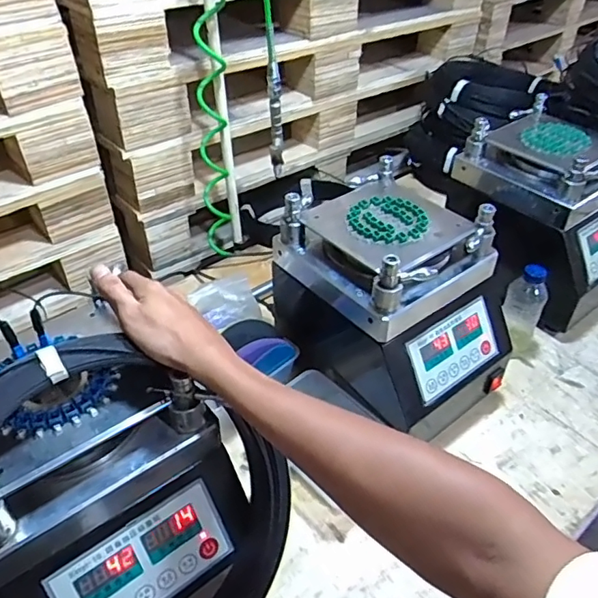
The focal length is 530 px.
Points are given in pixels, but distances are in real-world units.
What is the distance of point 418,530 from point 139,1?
0.880 meters

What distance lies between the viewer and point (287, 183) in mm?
1267

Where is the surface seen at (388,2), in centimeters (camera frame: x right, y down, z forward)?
(25.7, -85.6, 154.2)

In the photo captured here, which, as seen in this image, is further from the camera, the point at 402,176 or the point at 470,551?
the point at 402,176

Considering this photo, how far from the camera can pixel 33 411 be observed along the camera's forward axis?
45.7 centimetres

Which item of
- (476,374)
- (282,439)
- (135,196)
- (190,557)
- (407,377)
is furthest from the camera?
(135,196)

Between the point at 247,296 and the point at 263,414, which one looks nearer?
the point at 263,414

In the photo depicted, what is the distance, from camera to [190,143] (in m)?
1.037

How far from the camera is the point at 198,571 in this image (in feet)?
1.686

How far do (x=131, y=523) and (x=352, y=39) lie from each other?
1128mm

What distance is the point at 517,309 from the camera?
0.874 meters

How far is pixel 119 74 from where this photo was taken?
89.3cm

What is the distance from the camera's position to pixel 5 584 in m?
0.416

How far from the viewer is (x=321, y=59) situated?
3.850 feet

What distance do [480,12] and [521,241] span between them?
90.7 cm

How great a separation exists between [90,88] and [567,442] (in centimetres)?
98.0

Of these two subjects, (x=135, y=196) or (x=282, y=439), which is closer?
(x=282, y=439)

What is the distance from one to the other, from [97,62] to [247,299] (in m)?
0.472

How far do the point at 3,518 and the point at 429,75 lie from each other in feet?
4.432

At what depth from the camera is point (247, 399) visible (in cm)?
40.4

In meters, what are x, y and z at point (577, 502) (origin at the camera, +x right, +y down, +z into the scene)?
(0.373, 0.273, 0.715)

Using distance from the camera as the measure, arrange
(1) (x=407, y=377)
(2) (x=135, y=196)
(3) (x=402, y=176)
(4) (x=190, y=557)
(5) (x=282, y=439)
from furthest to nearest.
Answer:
(3) (x=402, y=176) → (2) (x=135, y=196) → (1) (x=407, y=377) → (4) (x=190, y=557) → (5) (x=282, y=439)

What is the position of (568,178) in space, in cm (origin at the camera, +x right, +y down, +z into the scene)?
(41.4, -18.5, 82.1)
